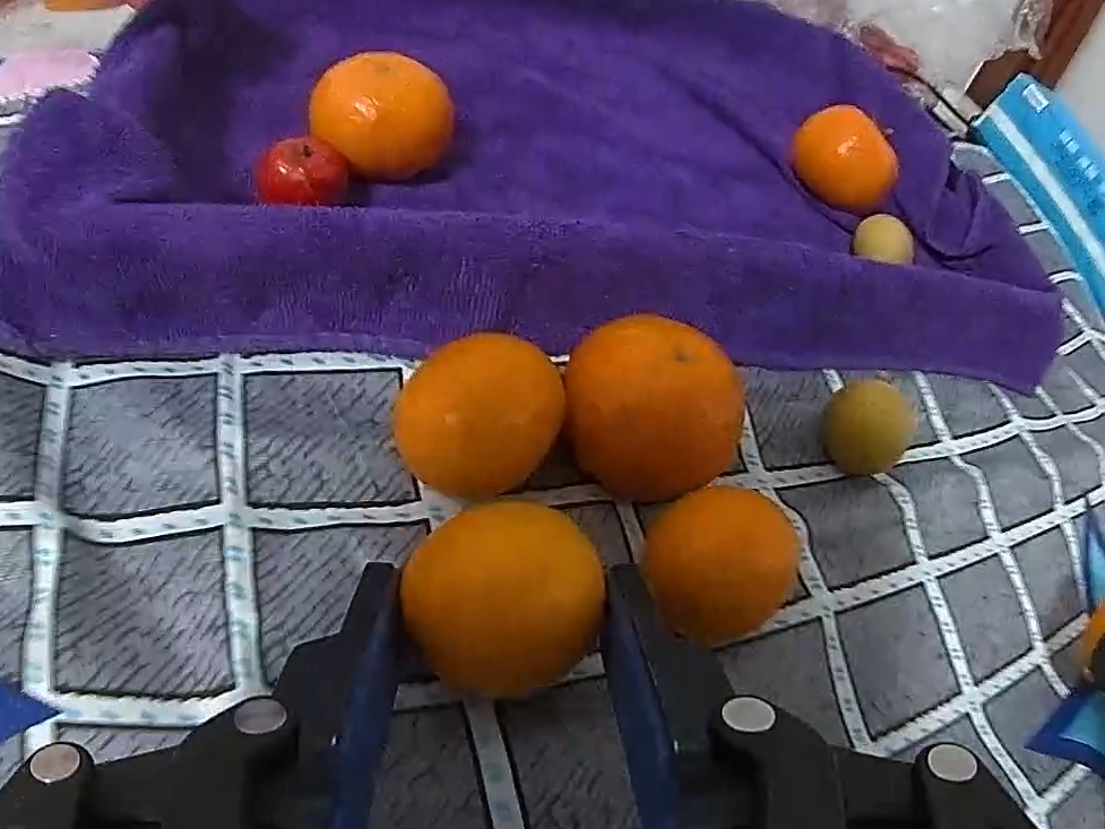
Operator: In image terms, which way, right or left, should the gripper shift to go from the mandarin at pixel (x=654, y=421) over to the small red fruit at pixel (x=301, y=171)?
1. right
2. left
Robot: 2. left
Operator: Poking the mandarin at pixel (x=654, y=421) so it drifts toward the small red fruit at pixel (x=301, y=171): right or left side, as the camera sees it?
1. right
2. left
Robot: 1. right
